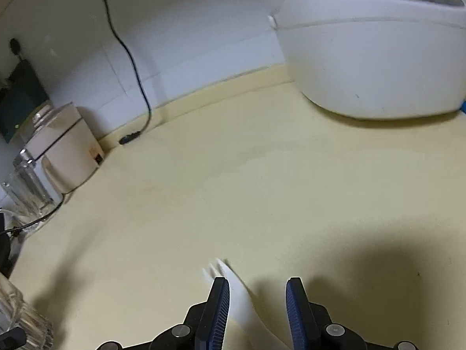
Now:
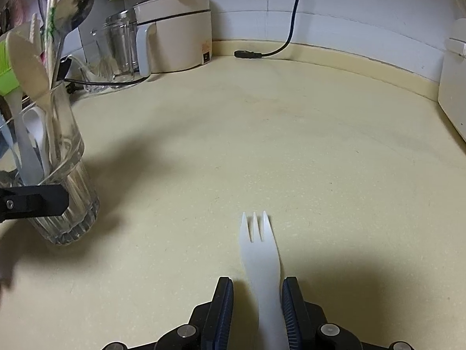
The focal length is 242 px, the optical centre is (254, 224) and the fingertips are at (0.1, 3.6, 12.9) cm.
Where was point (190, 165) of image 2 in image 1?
[92, 274]
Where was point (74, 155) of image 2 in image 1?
[18, 303]
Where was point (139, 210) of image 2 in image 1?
[72, 321]
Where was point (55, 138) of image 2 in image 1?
[4, 297]
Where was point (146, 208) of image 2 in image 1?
[75, 318]
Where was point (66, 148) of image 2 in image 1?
[14, 300]
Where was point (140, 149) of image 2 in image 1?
[65, 275]
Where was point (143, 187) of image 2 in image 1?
[72, 303]
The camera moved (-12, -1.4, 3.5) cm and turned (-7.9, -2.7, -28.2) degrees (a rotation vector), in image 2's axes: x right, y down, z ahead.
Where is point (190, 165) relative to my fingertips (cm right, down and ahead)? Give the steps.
Same point in image 1: (92, 274)
Lens distortion: too large to triangulate
Estimated depth: about 20.4 cm
Right of the camera: about -5.7 cm
Down from the camera: about -5.2 cm
Offset = (right, down, depth) - fingertips = (-5.7, -5.2, 20.4) - (0.1, 3.6, 12.9) = (-5.8, -8.8, 7.5) cm
Is that point where the fingertips would close? no
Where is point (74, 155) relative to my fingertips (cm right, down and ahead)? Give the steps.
Same point in image 1: (18, 303)
Lens distortion: too large to triangulate
Estimated depth: about 12.9 cm
Right of the camera: about -12.6 cm
Down from the camera: about -4.8 cm
Offset = (right, down, depth) - fingertips = (-12.6, -4.8, 12.9) - (0.1, 3.6, 12.9) = (-12.7, -8.4, 0.0) cm
Is that point where the fingertips would close? no
